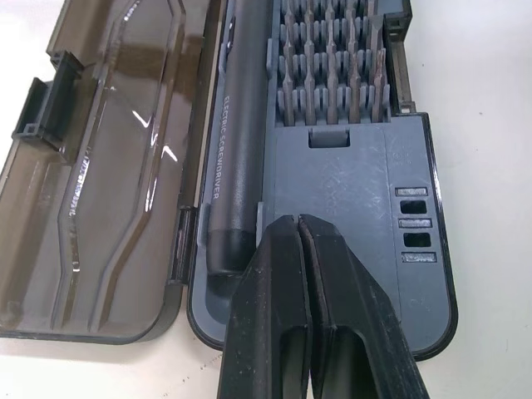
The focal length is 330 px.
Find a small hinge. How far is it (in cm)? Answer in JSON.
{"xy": [185, 241], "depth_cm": 11.5}
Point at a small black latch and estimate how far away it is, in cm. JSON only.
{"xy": [46, 110], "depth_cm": 14.2}
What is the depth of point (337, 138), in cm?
11.6
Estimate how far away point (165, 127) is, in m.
0.144
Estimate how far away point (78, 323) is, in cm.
12.1
